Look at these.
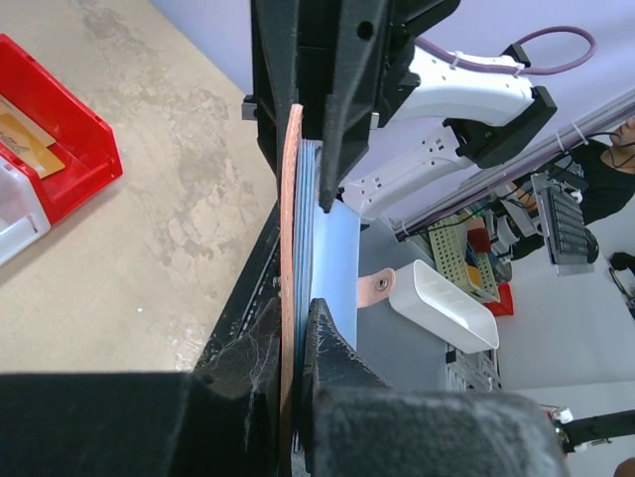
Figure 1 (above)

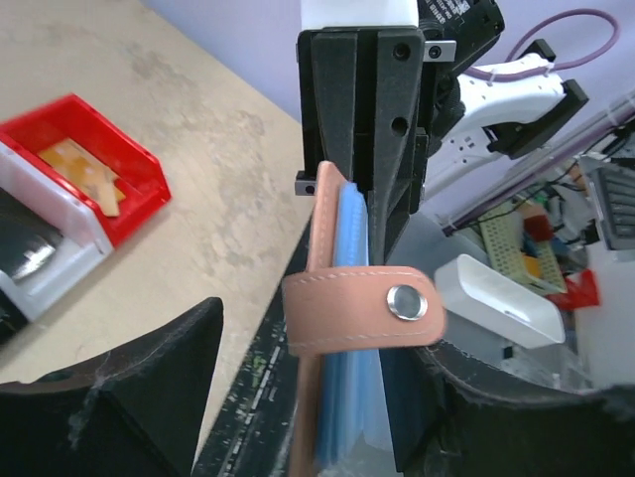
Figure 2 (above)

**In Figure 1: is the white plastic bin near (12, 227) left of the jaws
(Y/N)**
Y.

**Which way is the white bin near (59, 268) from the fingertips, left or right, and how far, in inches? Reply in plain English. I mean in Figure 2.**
Approximately 11.5 in left.

